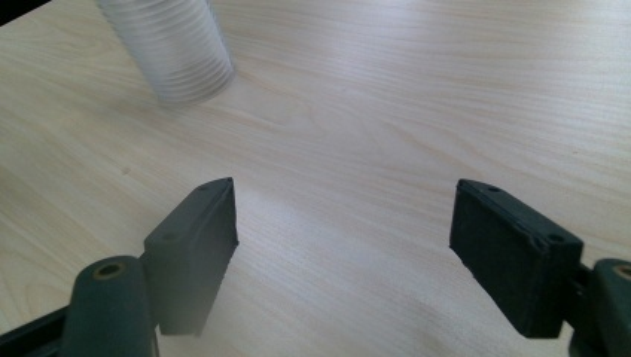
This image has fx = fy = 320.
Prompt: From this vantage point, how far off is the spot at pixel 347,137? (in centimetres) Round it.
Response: 21cm

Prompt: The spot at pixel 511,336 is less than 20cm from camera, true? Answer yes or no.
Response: Yes

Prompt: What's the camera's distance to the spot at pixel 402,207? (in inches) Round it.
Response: 7in

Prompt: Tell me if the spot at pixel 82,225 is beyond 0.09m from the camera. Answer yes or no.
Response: Yes

